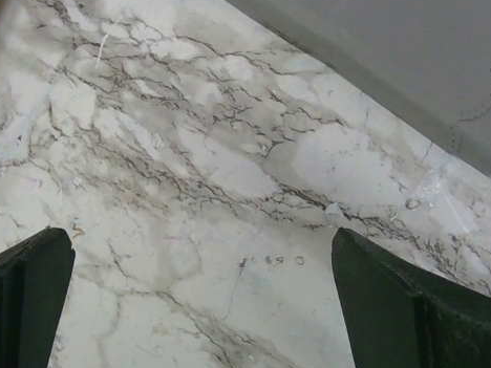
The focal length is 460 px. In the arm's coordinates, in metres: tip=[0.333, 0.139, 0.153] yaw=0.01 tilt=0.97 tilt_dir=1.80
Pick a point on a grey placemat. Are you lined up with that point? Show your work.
Grey placemat: at (486, 22)
Spot straight below the gripper: (275, 223)
Offset right in the picture: about 0.117 m
Offset up in the picture: about 0.105 m
Picture right, in the arm's axes = (cos(yaw), sin(yaw)) = (cos(0.01), sin(0.01)) = (1.000, 0.010)
Picture up, in the arm's axes = (-sin(yaw), cos(yaw)) = (-0.010, 1.000)
Move = offset right * picture right + offset up * picture up = 0.117 * (1.000, 0.010) + 0.105 * (-0.010, 1.000) = (0.116, 0.106) m
Goal = tip + move = (0.333, 0.139) + (0.116, 0.106) = (0.449, 0.245) m
Distance to move = sqrt(0.116^2 + 0.106^2) = 0.157 m
Lined up (within 0.02 m)? 0.157 >= 0.02, so no
